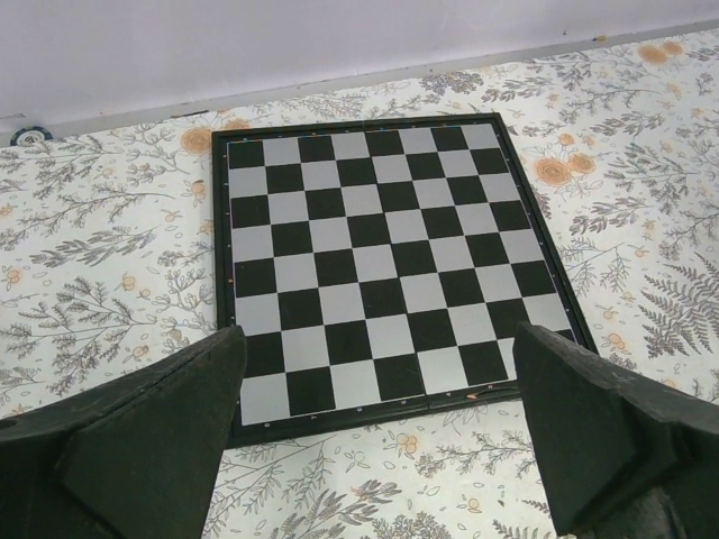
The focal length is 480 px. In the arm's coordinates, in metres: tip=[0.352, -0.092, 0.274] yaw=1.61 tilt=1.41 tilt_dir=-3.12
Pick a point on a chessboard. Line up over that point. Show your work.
Chessboard: at (390, 264)
Where the gripper would land: (350, 470)
Error right in the image ≈ 0.030 m
Error up in the image ≈ 0.172 m
Image right, in the arm's axes = (cos(yaw), sin(yaw)) = (cos(1.61), sin(1.61)) = (-0.039, 0.999)
Image up, in the arm's axes = (-sin(yaw), cos(yaw)) = (-0.999, -0.039)
Move = error right × image right + error up × image up = 0.030 × (-0.039, 0.999) + 0.172 × (-0.999, -0.039) = (-0.173, 0.023) m
Target = tip + move = (0.352, -0.092) + (-0.173, 0.023) = (0.179, -0.069) m
Distance to move = √((-0.173)² + 0.023²) = 0.175 m
Lined up to begin with (within 0.02 m)? 0.175 ≥ 0.02, so no
